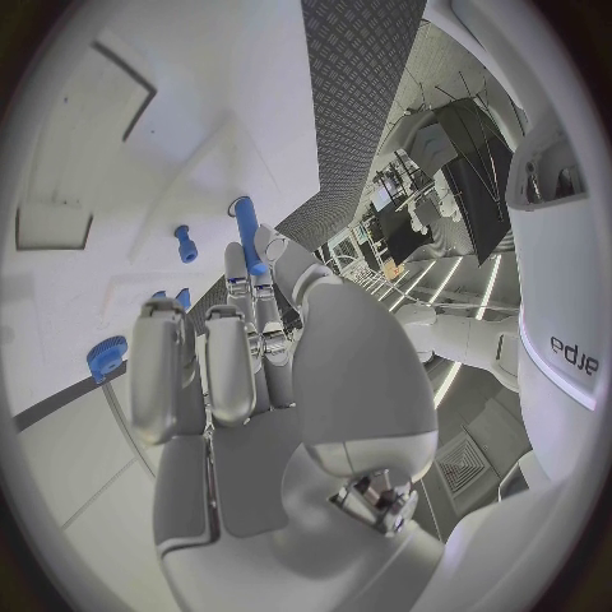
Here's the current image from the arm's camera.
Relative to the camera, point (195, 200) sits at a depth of 10 cm.
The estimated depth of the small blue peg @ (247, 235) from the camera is 12 cm.
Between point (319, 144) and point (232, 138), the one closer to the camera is point (232, 138).
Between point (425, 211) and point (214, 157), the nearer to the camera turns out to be point (214, 157).
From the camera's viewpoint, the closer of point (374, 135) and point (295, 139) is point (295, 139).
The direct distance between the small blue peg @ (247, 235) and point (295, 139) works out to 7 cm.
